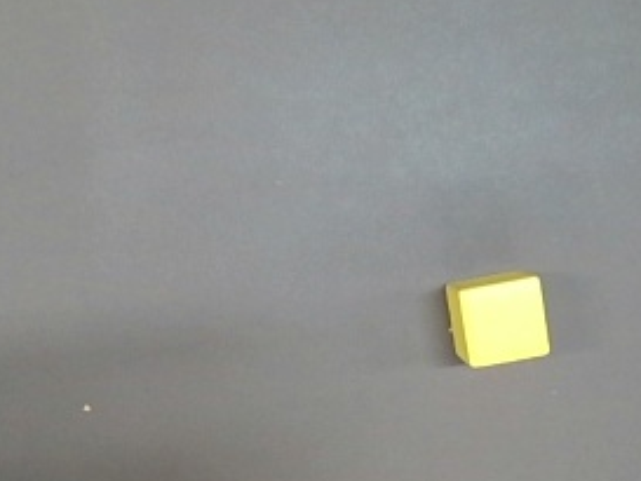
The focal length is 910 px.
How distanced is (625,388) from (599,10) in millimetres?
244

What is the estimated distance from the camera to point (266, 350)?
1.962 ft

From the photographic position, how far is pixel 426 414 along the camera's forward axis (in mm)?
604

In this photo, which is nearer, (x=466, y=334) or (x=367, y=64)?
(x=466, y=334)

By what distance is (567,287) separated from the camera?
605mm

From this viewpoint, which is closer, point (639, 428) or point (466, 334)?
point (466, 334)

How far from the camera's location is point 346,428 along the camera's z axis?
0.60m

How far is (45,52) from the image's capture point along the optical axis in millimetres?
586

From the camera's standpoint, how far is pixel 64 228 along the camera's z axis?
0.59 metres

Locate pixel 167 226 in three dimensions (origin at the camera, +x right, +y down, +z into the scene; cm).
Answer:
(-10.0, -0.8, 59.3)

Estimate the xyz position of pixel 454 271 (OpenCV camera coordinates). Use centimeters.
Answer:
(8.7, 2.1, 60.2)

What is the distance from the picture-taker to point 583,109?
60.2cm

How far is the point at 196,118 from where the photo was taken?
59.2 centimetres

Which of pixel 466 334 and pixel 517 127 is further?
pixel 517 127

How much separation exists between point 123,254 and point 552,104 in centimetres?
29.3

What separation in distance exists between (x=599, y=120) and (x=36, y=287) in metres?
0.38

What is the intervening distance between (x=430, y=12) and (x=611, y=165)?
0.15 metres

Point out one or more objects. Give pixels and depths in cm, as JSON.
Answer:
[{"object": "yellow block", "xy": [498, 317], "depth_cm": 55.5}]
